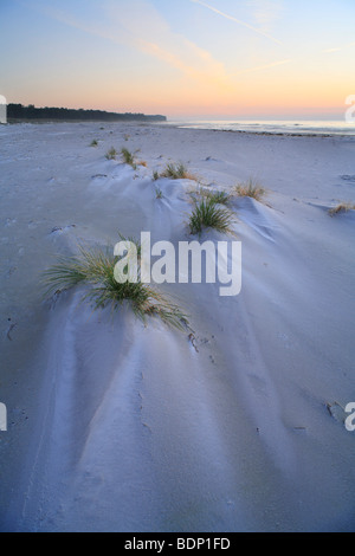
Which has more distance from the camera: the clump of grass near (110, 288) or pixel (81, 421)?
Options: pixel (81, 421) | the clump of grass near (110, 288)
the clump of grass near (110, 288)
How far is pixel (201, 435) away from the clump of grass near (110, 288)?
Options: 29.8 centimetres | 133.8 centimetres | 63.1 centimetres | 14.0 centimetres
63.1 centimetres
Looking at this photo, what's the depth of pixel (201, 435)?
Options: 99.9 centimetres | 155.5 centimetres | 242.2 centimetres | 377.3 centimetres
99.9 centimetres
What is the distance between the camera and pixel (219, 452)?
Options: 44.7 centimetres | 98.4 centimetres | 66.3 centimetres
98.4 centimetres
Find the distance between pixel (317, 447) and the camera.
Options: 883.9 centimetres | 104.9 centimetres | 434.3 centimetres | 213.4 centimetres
104.9 centimetres
